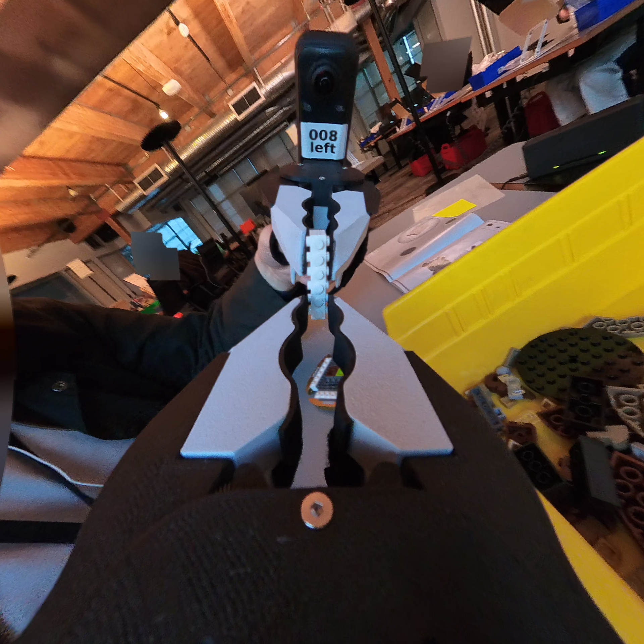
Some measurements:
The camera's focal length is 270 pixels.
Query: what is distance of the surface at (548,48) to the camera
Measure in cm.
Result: 165.3 cm
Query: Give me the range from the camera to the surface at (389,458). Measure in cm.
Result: 6.4 cm
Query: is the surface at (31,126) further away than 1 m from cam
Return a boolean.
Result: true
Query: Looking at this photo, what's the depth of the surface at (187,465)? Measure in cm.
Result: 6.2 cm
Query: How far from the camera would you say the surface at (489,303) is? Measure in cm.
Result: 20.1 cm
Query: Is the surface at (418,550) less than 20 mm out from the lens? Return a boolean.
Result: false
